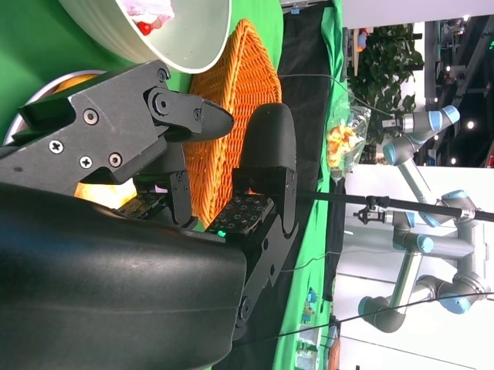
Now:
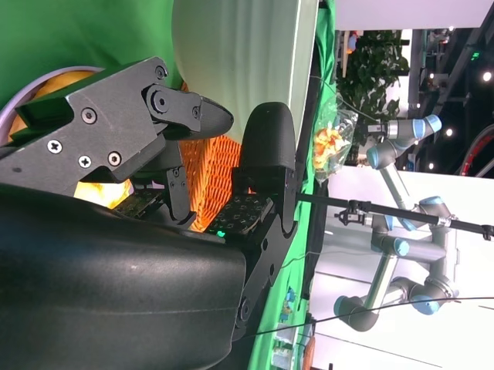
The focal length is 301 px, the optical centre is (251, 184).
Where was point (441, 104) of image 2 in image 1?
[460, 96]
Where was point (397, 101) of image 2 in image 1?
[412, 96]
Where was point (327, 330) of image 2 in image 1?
[353, 333]
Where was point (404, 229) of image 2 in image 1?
[427, 225]
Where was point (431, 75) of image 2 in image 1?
[448, 68]
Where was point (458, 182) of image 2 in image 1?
[483, 174]
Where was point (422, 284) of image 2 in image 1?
[450, 281]
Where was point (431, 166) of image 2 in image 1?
[453, 160]
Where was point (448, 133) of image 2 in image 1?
[470, 126]
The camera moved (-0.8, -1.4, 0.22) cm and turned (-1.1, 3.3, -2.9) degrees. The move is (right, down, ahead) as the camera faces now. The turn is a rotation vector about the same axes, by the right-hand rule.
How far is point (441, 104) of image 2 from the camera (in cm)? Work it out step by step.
In image 1: (460, 96)
Lens distortion: small
Corrected for the turn = (460, 96) rotated by (1.1, -3.3, 2.9) degrees = (440, 103)
Disparity in x = 440 - 441 = -1 px, too small to triangulate
Depth by eye ~ 528.4 cm
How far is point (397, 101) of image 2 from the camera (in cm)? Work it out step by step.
In image 1: (412, 96)
Lens distortion: small
Corrected for the turn = (412, 96) rotated by (1.1, -3.3, 2.9) degrees = (395, 100)
Disparity in x = 395 - 397 = -2 px, too small to triangulate
Depth by eye ~ 459.1 cm
